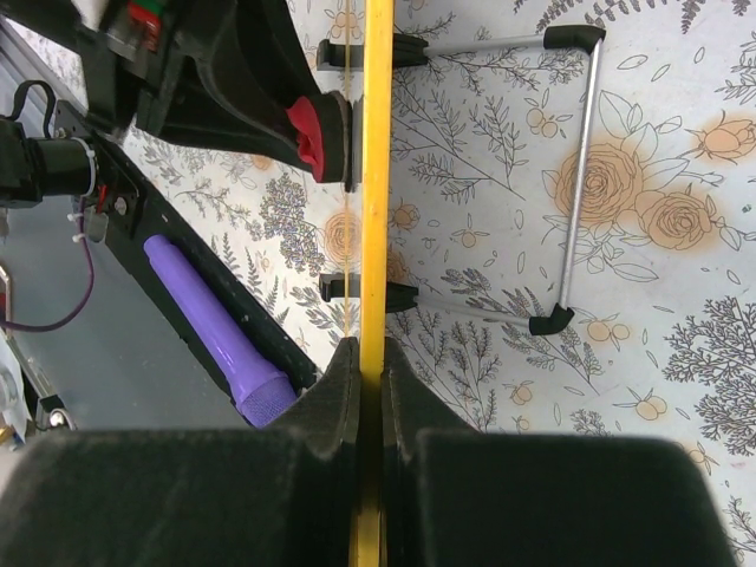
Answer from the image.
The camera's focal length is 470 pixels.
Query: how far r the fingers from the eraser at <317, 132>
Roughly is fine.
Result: The straight-line distance between the gripper tips and the eraser at <317, 132> is 0.10 m.
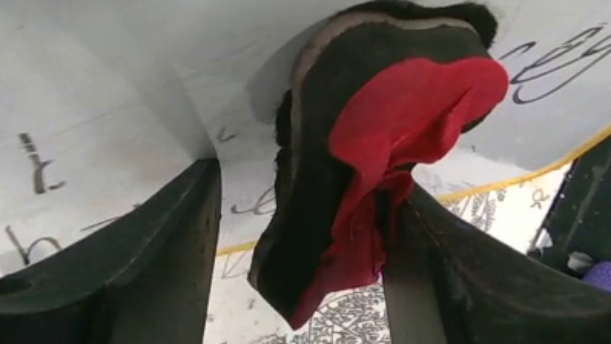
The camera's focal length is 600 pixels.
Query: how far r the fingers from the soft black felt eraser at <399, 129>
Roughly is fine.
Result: The straight-line distance between the gripper tips and the soft black felt eraser at <399, 129> is 0.05 m.
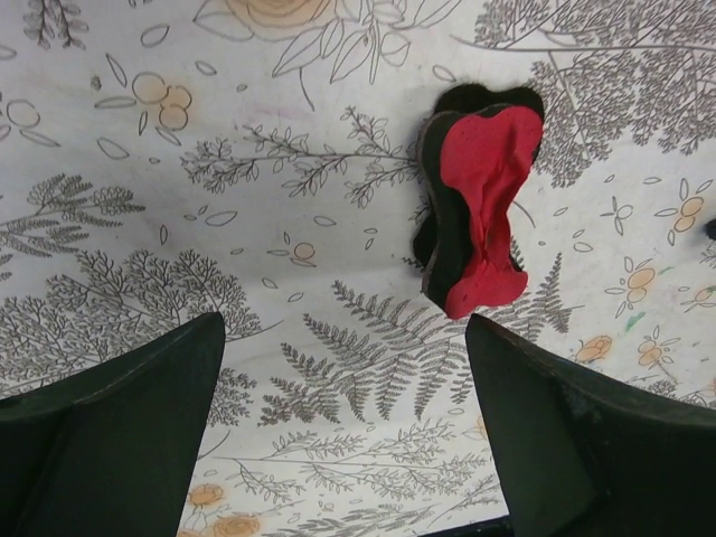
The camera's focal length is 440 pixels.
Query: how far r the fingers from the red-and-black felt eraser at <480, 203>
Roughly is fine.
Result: The straight-line distance between the gripper tips and the red-and-black felt eraser at <480, 203> is 0.06 m.
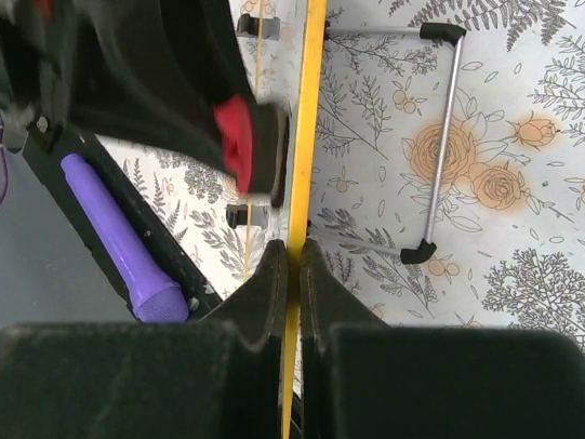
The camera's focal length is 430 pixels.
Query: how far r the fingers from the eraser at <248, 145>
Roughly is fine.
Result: The straight-line distance between the gripper tips and the eraser at <248, 145> is 0.04 m.
